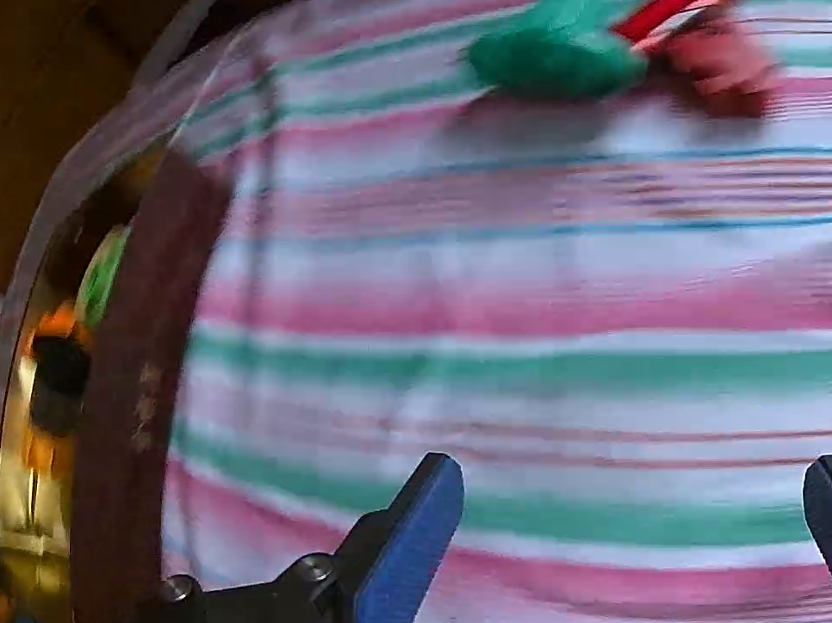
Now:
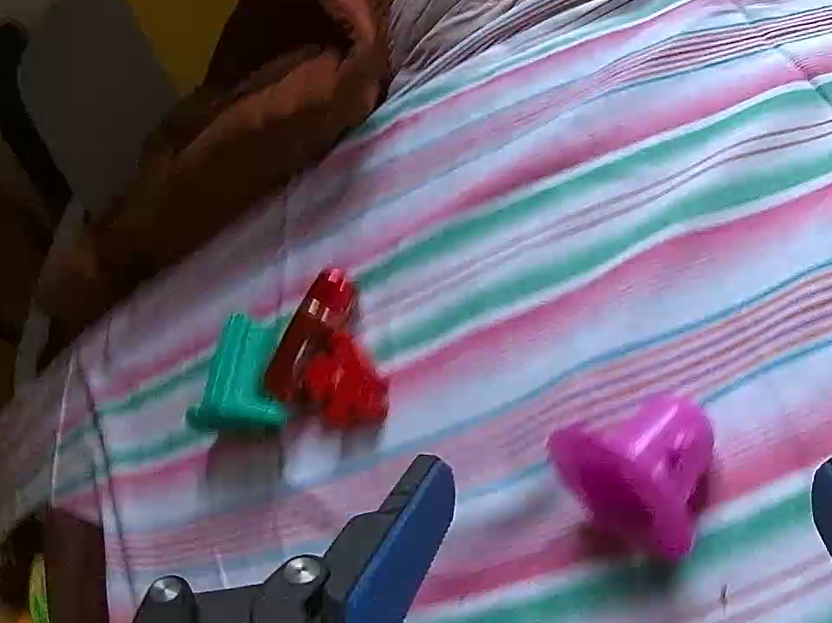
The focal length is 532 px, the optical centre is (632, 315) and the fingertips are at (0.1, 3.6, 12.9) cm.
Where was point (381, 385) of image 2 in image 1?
[775, 84]
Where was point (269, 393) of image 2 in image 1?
[623, 42]
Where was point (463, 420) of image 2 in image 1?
out of view
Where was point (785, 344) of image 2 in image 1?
out of view
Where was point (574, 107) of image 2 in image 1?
out of view
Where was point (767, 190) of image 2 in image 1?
out of view
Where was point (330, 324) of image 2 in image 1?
[716, 10]
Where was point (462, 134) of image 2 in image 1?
out of view
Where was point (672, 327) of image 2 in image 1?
out of view
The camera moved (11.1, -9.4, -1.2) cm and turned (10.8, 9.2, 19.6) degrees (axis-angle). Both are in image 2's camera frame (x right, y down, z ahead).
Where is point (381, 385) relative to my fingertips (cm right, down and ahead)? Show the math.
Same point in image 1: (775, 84)
Lens distortion: too large to triangulate
Estimated depth ≈ 22.0 cm
Right of the camera ≈ -11.3 cm
Down from the camera ≈ 3.2 cm
Offset = (right, down, depth) − fingertips = (-11.3, 3.2, 22.0) − (0.1, 3.6, 12.9) = (-11.4, -0.4, 9.1) cm
Would the fingertips close on that exact spot? no
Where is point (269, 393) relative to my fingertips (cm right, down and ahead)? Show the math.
Same point in image 1: (623, 42)
Lens distortion: too large to triangulate
Estimated depth ≈ 21.5 cm
Right of the camera ≈ -17.9 cm
Down from the camera ≈ 3.9 cm
Offset = (right, down, depth) − fingertips = (-17.9, 3.9, 21.5) − (0.1, 3.6, 12.9) = (-18.0, 0.3, 8.6) cm
Would the fingertips close on that exact spot? no
